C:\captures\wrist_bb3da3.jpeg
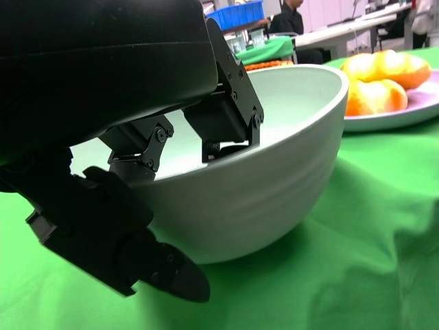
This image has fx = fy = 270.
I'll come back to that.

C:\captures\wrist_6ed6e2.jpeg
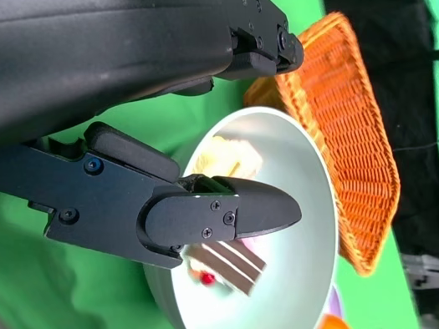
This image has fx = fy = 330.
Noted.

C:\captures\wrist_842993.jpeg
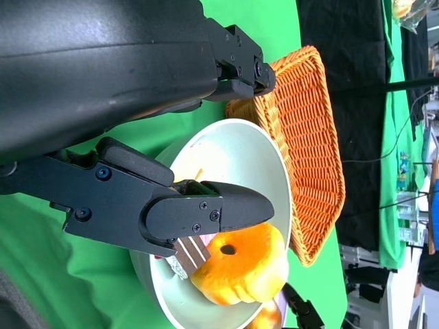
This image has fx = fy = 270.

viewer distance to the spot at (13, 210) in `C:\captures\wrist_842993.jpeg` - 0.21 m
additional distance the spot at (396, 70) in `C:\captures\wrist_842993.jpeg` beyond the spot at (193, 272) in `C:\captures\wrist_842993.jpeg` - 0.52 m
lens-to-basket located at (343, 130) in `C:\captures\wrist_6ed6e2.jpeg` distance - 0.47 m
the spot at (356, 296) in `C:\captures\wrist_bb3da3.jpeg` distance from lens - 0.14 m
